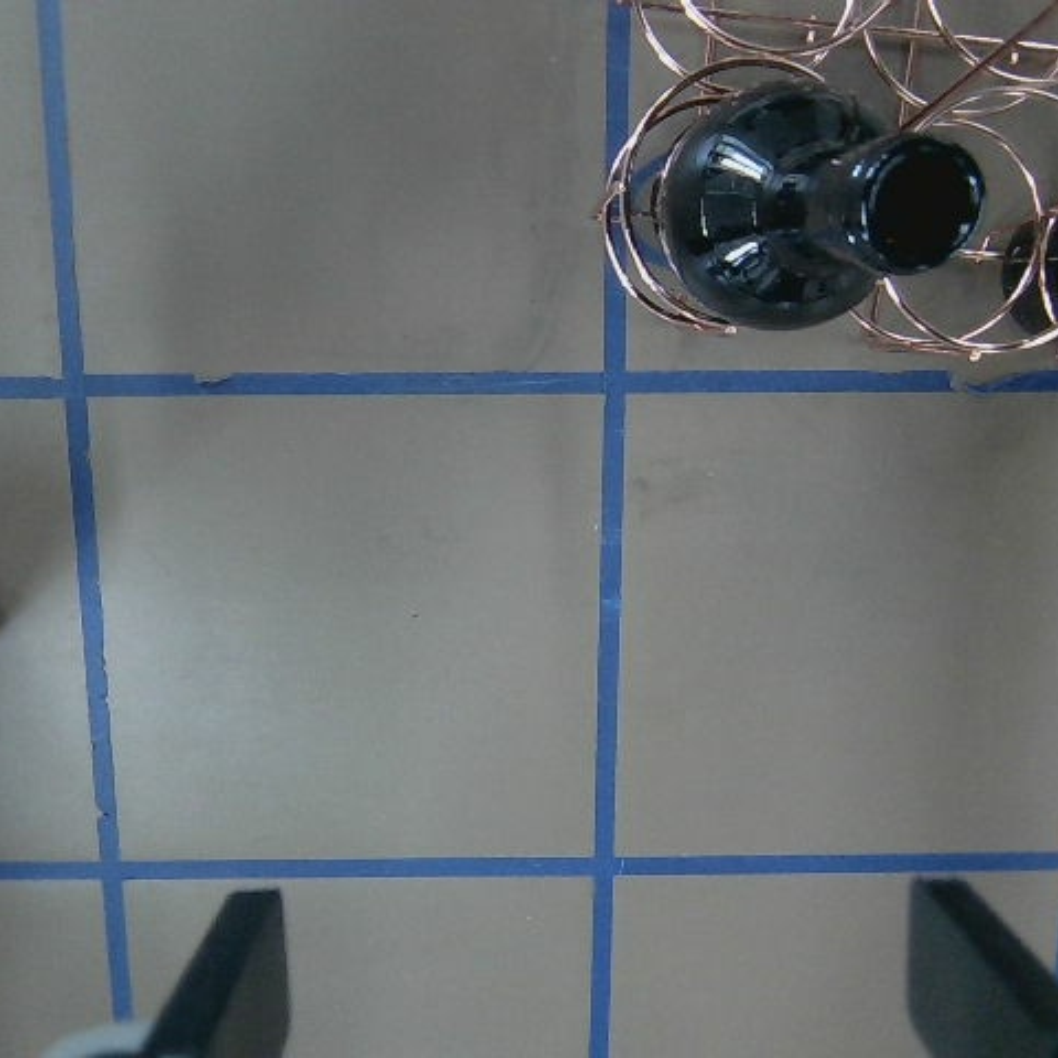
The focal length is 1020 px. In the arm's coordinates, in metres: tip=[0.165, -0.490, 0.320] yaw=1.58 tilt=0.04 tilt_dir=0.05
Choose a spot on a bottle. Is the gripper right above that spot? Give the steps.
Bottle: pixel (796, 199)
Going straight down, the gripper lands at: (540, 563)
Offset right in the picture ≈ 0.060 m
Offset up in the picture ≈ 0.127 m
Picture right, in the arm's axes = (cos(yaw), sin(yaw)) = (cos(1.58), sin(1.58)) = (-0.009, 1.000)
Picture up, in the arm's axes = (-sin(yaw), cos(yaw)) = (-1.000, -0.009)
Move = offset right × picture right + offset up × picture up = 0.060 × (-0.009, 1.000) + 0.127 × (-1.000, -0.009) = (-0.128, 0.059) m
New position = tip + move = (0.165, -0.490) + (-0.128, 0.059) = (0.037, -0.431) m
Distance to move = √((-0.128)² + 0.059²) = 0.141 m
Lined up (within 0.02 m)? 0.141 ≥ 0.02, so no
